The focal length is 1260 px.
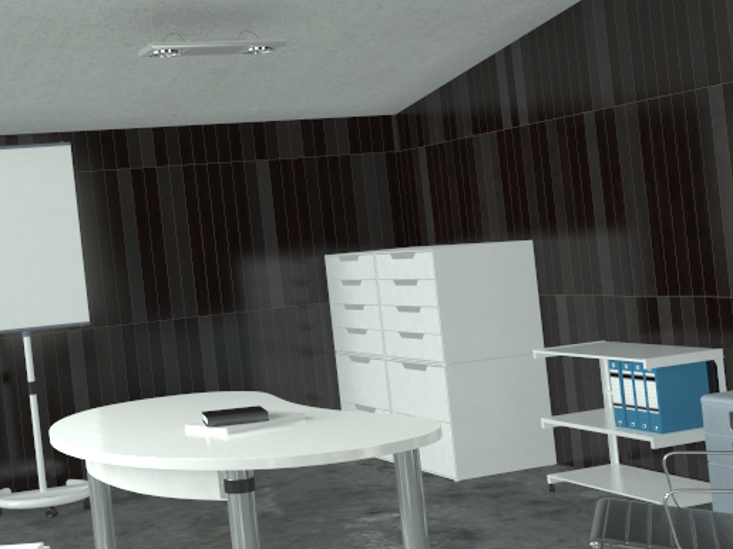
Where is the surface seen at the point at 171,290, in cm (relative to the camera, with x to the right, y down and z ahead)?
(-111, 9, 712)

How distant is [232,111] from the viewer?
7046mm

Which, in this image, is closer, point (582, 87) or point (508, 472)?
point (582, 87)

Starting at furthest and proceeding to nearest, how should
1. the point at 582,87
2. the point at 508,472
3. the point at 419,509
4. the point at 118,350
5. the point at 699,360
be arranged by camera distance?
the point at 118,350 → the point at 508,472 → the point at 582,87 → the point at 699,360 → the point at 419,509

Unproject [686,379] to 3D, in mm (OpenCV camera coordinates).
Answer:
(1320, 432, 5430)

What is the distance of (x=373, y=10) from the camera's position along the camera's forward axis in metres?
5.67

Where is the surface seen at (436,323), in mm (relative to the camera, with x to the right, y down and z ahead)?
(344, 245, 6404)

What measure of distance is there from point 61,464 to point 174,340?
931mm

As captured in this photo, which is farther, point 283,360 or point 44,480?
point 283,360

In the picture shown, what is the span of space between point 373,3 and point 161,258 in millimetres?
2225

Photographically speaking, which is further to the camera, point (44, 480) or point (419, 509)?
point (44, 480)

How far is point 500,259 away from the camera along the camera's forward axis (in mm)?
6524

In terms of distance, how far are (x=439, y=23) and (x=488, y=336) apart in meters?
1.59

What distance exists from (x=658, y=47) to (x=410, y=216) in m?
2.43

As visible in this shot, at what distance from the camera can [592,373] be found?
6.31 meters

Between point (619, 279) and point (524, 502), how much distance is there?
44.4 inches

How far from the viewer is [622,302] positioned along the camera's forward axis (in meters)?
6.04

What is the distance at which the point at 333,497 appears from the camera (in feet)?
20.5

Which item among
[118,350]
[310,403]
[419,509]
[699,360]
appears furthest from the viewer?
[310,403]

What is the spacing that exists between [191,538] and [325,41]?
2.40 meters

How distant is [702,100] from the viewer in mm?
5419

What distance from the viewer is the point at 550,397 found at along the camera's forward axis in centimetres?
667

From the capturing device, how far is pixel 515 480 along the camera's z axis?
6371 millimetres
